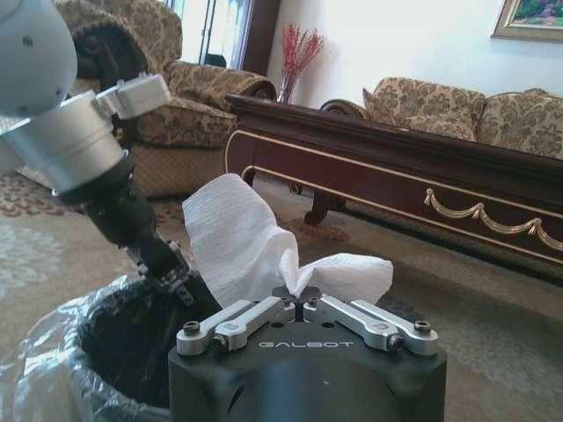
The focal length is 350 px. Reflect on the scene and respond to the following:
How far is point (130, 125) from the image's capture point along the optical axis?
3.962 ft

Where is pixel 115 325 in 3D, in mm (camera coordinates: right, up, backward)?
(-133, -92, -280)

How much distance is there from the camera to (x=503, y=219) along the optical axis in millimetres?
746

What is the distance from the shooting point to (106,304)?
274 millimetres

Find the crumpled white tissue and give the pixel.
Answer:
[250, 250]

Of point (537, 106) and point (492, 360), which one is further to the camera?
point (537, 106)

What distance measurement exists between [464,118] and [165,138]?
1.886 m

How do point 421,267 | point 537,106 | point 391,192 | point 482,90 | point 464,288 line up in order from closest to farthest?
point 391,192
point 464,288
point 421,267
point 537,106
point 482,90

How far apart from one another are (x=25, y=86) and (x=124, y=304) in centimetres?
17.7

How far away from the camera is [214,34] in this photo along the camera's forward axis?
310.7cm

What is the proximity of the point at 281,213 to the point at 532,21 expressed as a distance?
214.9 centimetres

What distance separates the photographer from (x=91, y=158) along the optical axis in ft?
0.840

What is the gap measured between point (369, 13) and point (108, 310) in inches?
122.88

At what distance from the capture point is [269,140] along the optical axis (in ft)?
3.280

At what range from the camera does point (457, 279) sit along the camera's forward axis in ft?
4.660

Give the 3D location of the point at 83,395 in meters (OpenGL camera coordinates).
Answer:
(-0.103, -0.096, -0.180)

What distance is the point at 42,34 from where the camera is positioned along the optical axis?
0.220 meters

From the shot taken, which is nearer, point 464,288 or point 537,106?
point 464,288
